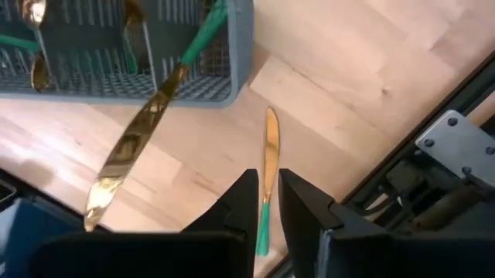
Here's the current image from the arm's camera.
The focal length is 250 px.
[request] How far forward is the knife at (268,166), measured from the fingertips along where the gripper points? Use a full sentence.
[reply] Along where the gripper points, the separation between its tips and the knife at (268,166) is 8.2 in.
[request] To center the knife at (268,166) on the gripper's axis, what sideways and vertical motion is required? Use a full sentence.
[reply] To center the knife at (268,166) on the tool axis, the gripper moves 0.8 in right and 3.9 in down.
